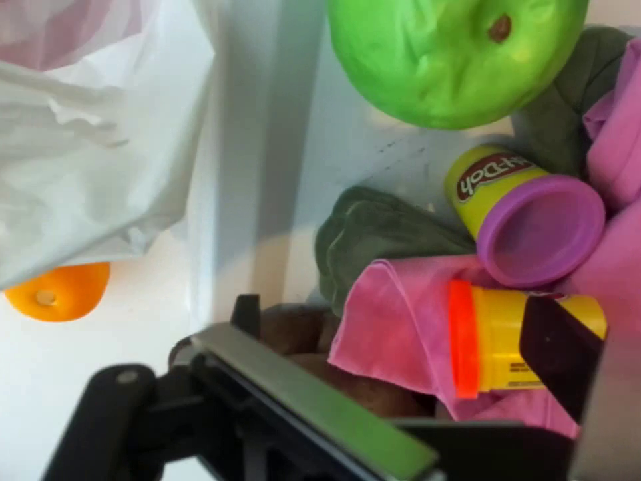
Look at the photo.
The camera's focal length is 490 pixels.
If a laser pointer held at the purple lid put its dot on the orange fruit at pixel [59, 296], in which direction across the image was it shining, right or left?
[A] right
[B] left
B

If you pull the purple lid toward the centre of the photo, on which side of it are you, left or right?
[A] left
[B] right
A

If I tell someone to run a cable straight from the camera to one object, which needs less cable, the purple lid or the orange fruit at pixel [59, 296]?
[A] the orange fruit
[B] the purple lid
B

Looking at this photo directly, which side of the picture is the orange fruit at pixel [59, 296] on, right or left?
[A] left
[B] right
A

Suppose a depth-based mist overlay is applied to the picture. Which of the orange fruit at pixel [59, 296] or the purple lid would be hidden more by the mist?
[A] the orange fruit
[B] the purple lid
A

